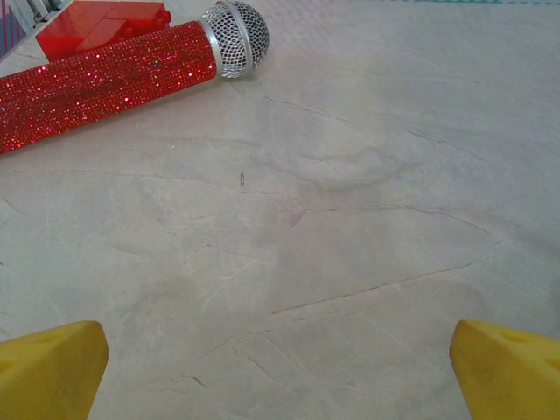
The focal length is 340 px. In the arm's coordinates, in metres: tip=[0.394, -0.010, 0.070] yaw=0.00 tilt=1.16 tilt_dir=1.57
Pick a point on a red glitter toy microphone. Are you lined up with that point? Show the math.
Red glitter toy microphone: at (49, 100)
Where the gripper would land, going straight down: (276, 388)
Error right in the picture: about -0.134 m
Error up in the picture: about 0.150 m
Picture right, in the arm's axes = (cos(yaw), sin(yaw)) = (cos(0.00), sin(0.00)) = (1.000, 0.000)
Picture up, in the arm's axes = (-sin(yaw), cos(yaw)) = (0.000, 1.000)
Move = error right * picture right + error up * picture up = -0.134 * (1.000, 0.000) + 0.150 * (0.000, 1.000) = (-0.134, 0.150) m
Target = tip + move = (0.394, -0.010) + (-0.134, 0.150) = (0.260, 0.140) m
Length of the move = sqrt((-0.134)^2 + 0.150^2) = 0.201 m
Lined up (within 0.02 m)? 0.201 >= 0.02, so no
